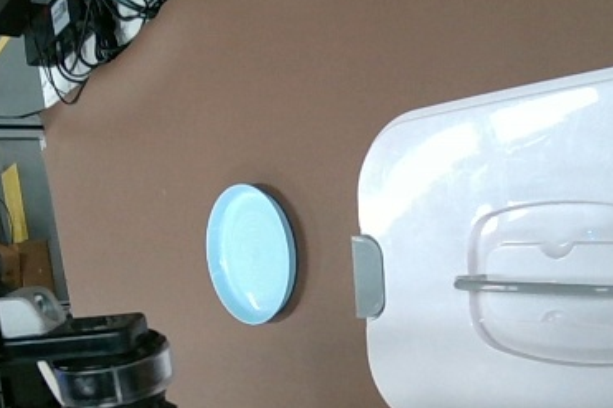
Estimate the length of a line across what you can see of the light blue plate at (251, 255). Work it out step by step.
Actual size ≈ 18.2 cm
Opposite edges: (251, 187), (251, 324)
Apparent size = 324 - 187 = 137 px
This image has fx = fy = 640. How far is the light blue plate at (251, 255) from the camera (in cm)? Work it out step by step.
Depth = focal length · actual size / apparent size = 640 · 18.2 / 137 = 85.0 cm
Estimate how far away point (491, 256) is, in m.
0.416
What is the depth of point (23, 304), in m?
0.185
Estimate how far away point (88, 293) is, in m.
1.278
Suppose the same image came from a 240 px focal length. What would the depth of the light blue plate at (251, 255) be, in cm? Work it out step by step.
Depth = focal length · actual size / apparent size = 240 · 18.2 / 137 = 31.9 cm
